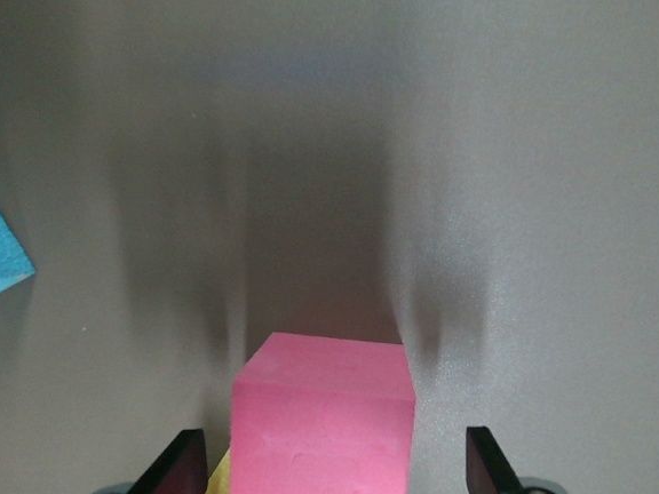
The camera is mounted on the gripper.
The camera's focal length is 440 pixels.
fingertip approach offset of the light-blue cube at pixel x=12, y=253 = 36 millimeters
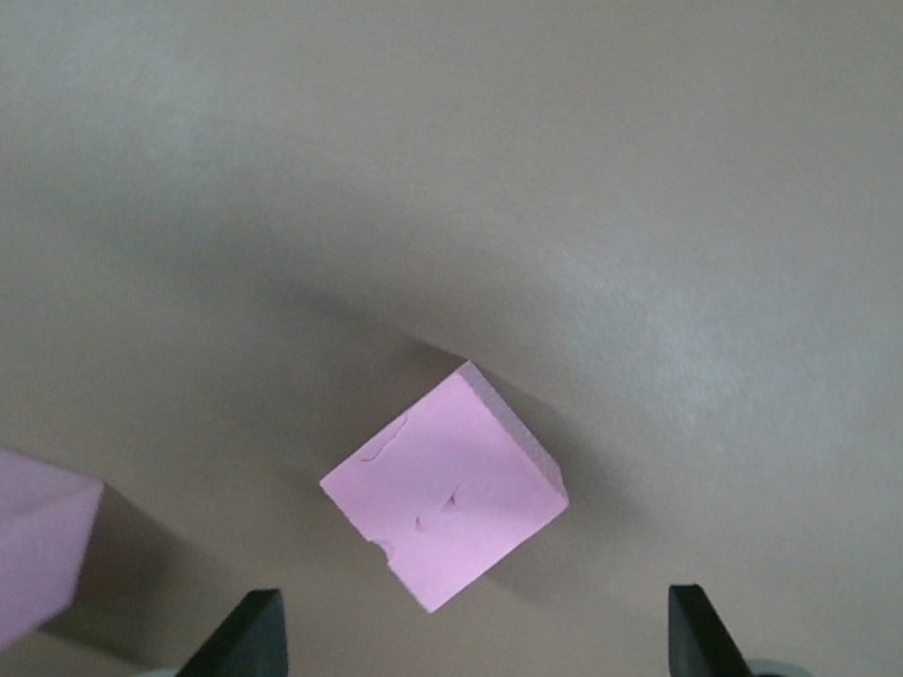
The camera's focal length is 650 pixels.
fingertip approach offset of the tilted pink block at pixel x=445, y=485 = 53 millimeters
